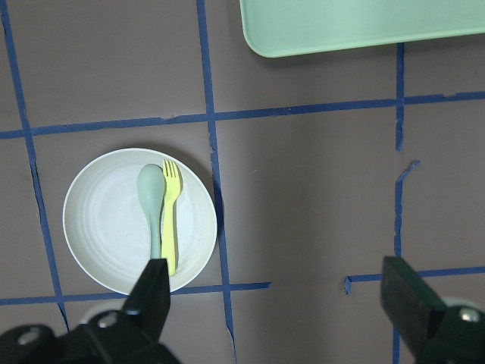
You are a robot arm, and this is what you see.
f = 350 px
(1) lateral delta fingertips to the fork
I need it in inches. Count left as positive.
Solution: 4.7
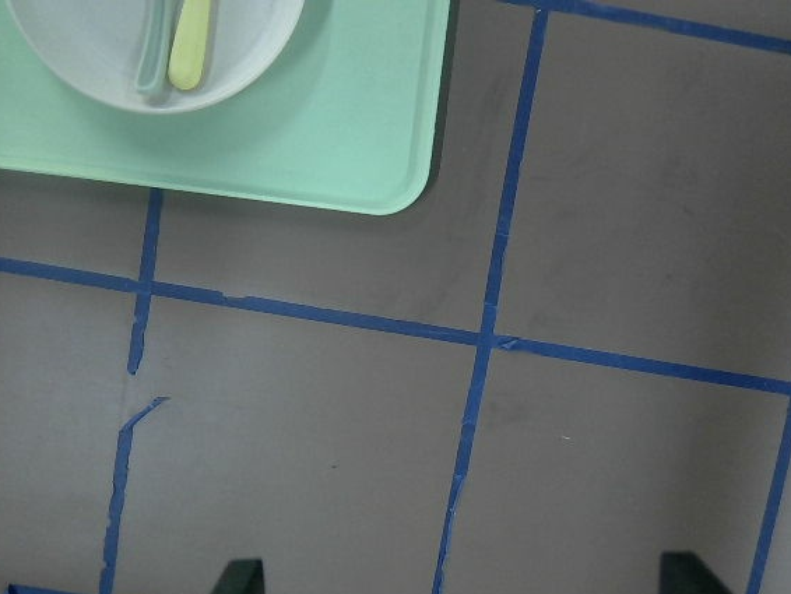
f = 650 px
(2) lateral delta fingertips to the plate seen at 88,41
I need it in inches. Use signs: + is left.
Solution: 9.1
